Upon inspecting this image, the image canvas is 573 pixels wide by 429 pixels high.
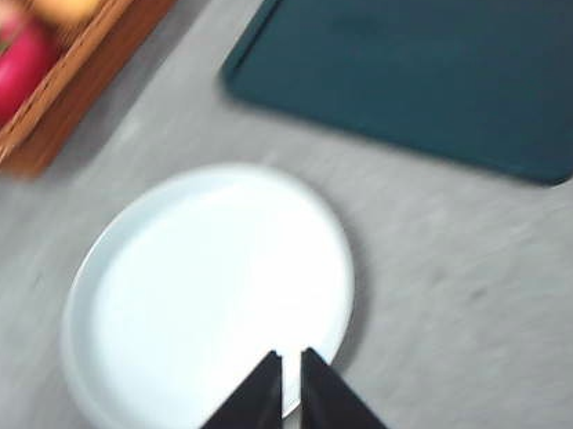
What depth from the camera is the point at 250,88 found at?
47.0cm

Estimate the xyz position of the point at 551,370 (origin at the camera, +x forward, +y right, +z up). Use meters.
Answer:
(0.324, 0.138, -0.081)

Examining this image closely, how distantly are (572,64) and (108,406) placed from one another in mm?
360

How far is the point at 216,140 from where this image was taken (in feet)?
1.519

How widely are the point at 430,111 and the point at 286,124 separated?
10.2 cm

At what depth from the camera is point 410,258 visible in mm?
376

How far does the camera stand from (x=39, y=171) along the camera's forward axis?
491 millimetres

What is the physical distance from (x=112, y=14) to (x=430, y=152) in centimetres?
25.6

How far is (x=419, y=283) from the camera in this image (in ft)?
1.201

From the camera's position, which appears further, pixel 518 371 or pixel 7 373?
pixel 7 373

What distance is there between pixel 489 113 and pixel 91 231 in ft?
0.945

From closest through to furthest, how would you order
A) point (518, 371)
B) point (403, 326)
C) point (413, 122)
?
point (518, 371), point (403, 326), point (413, 122)

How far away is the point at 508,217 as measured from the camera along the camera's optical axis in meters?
0.370

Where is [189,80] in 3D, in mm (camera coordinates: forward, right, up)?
(499, -77, 107)

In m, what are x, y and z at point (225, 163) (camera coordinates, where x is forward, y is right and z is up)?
(0.450, -0.044, 0.037)

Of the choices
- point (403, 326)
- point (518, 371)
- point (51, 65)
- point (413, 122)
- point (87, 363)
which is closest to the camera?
point (518, 371)

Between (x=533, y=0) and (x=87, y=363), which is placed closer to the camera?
(x=87, y=363)

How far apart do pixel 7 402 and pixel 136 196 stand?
0.529 ft

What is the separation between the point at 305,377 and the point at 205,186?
0.332 meters

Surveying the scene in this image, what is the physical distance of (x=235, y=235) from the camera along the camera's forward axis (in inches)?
16.28

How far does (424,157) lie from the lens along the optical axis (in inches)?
15.96

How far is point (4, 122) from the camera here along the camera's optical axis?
512mm

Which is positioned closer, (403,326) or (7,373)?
(403,326)
